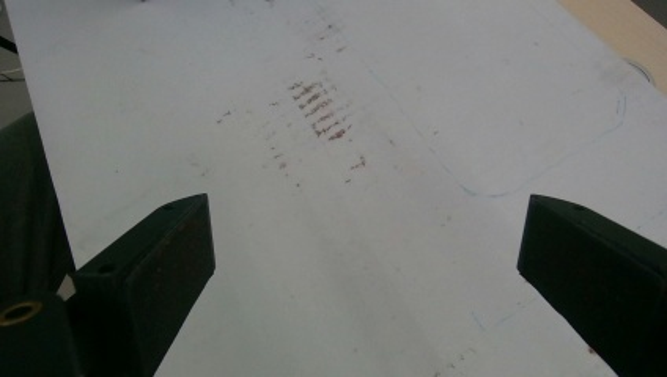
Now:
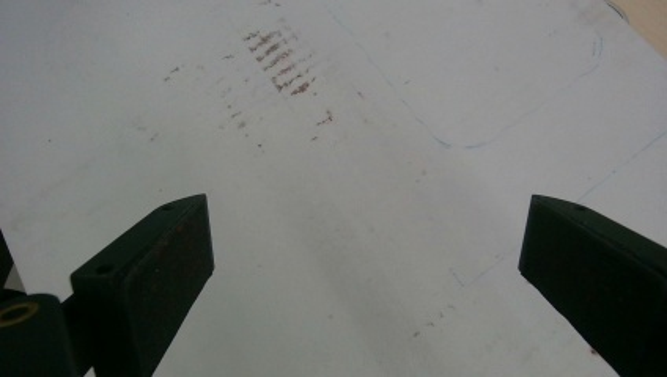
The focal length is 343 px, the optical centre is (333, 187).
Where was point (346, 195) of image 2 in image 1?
[375, 235]
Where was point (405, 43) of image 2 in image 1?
[435, 96]
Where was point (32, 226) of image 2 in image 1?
[96, 246]
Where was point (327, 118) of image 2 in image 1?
[361, 163]
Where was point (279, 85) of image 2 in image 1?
[318, 131]
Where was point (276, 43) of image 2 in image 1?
[317, 93]
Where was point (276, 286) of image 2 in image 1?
[306, 317]
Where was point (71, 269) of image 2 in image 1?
hidden
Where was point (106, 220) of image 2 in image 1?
hidden
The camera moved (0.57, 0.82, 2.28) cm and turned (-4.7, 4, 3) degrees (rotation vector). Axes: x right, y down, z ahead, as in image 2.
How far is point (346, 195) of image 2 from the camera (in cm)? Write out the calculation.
In image 1: (375, 235)
Lens distortion: small
Without the rotation = (375, 235) rotated by (4.7, -4, -3) degrees = (352, 205)
Disparity in y = 205 − 195 = 10 px
Pixels from centre = 205 − 187 = 18 px
Depth = (focal length × move down − pixels from centre × move ahead) / disparity = (343 × 0.82 − 18 × 2.28) / 10 = (281.26 − 41.04) / 10 = 240.22 / 10 = 24.0 cm
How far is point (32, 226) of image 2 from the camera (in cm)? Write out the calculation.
In image 1: (96, 246)
Lens distortion: small
Without the rotation = (96, 246) rotated by (4.7, -4, -3) degrees = (65, 233)
Disparity in x = 65 − 32 = 33 px
Pixels from centre = 65 − 333 = -268 px
Depth = (focal length × move right − pixels from centre × move ahead) / disparity = (343 × 0.57 − (-268) × 2.28) / 33 = (195.51 − (-611.04)) / 33 = 806.55 / 33 = 24.4 cm
